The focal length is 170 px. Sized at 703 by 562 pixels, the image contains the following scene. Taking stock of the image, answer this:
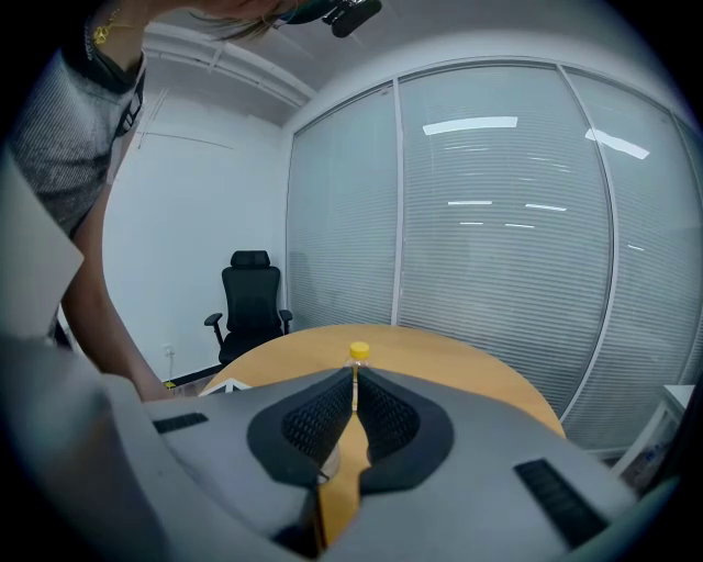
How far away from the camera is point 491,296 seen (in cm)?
61.3

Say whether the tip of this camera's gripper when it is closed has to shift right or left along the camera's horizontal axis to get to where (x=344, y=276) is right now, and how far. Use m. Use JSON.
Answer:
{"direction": "left", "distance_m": 0.059}

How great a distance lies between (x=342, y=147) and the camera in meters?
0.98

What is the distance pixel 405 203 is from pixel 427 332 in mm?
671

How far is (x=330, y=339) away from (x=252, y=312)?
3.268 feet

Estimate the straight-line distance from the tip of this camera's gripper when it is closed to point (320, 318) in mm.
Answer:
1211

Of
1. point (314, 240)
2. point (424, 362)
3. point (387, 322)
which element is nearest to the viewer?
point (424, 362)

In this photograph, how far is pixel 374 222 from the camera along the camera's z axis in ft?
3.01

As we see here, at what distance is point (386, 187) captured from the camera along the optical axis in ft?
2.78

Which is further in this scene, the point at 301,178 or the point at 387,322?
the point at 301,178

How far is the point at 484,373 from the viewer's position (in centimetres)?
42.9

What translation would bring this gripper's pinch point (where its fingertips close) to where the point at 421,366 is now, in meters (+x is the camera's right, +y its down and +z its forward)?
(0.232, 0.227, 0.398)

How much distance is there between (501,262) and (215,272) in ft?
6.24

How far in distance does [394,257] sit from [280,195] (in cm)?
126.1

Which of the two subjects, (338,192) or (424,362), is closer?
(424,362)

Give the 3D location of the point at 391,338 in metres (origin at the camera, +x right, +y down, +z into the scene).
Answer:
(0.164, 0.246, 0.703)

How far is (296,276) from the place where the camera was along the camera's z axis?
1388mm

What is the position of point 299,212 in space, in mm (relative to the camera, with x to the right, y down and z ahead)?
(-457, -587, 1282)

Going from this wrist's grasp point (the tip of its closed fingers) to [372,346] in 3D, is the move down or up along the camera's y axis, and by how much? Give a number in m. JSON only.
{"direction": "down", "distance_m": 0.199}

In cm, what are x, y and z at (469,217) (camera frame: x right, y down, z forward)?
(52.0, -29.5, 63.6)

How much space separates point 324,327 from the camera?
0.78 metres

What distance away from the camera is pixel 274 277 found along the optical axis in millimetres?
1396

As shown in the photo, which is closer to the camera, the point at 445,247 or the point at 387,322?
the point at 445,247

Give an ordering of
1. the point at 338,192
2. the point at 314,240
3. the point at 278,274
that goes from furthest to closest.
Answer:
the point at 278,274, the point at 314,240, the point at 338,192

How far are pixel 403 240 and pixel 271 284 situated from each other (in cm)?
115.4

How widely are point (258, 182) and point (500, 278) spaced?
6.402 ft

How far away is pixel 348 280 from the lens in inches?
42.00
